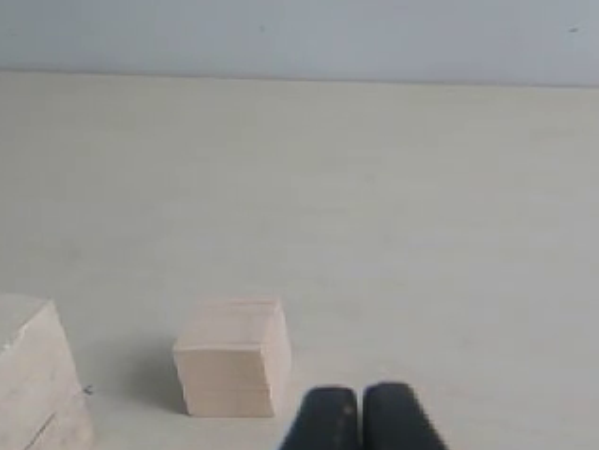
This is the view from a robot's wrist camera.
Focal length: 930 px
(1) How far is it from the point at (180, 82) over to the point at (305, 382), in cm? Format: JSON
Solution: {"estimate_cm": 42.0}
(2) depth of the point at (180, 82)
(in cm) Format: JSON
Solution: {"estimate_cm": 79.2}
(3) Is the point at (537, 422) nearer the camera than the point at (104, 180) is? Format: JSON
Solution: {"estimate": true}
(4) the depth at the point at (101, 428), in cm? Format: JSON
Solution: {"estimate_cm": 42.9}
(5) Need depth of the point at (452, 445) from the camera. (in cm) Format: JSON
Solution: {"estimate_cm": 38.8}
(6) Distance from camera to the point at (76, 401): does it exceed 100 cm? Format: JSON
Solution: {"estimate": false}
